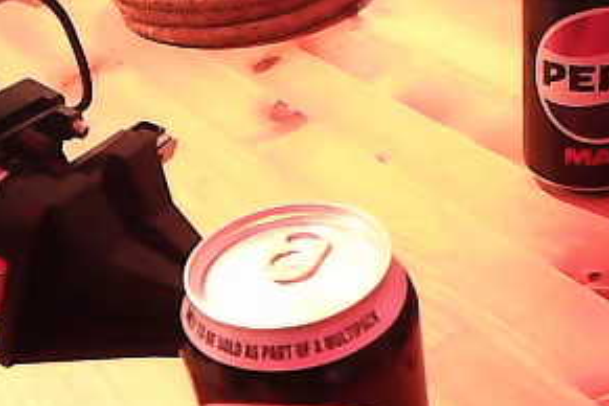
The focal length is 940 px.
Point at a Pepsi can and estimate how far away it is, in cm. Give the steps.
Position in the image: (300, 310)
Opposite edges: (199, 403), (420, 340)
Size in pixels = √((420 - 199)² + (403 - 340)²) = 230 px
True size ≈ 5.9 cm
Depth = focal length · true size / size in pixels = 940 · 5.9 / 230 = 24.1 cm
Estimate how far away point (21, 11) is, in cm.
72.4
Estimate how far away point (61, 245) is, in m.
0.276
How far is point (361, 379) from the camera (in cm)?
23.4
